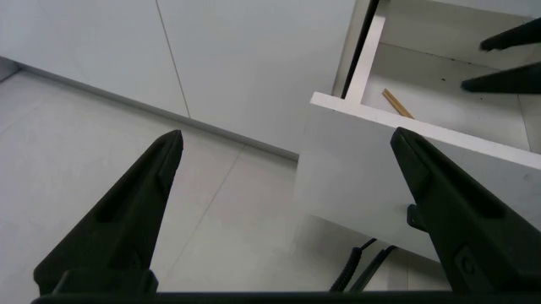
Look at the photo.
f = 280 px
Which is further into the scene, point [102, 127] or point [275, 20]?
point [102, 127]
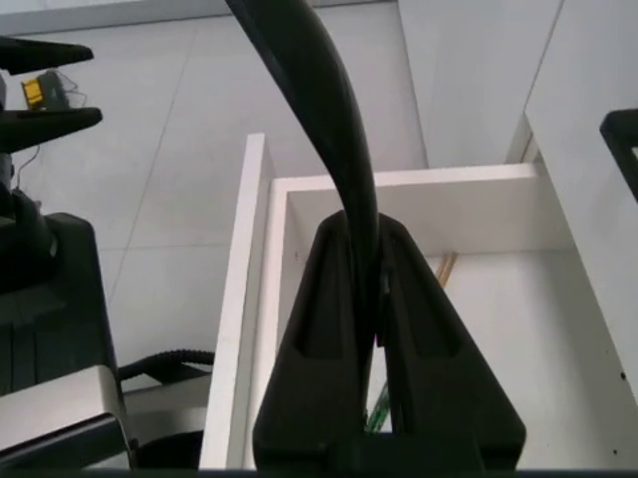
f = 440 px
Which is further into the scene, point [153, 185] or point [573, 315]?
point [153, 185]
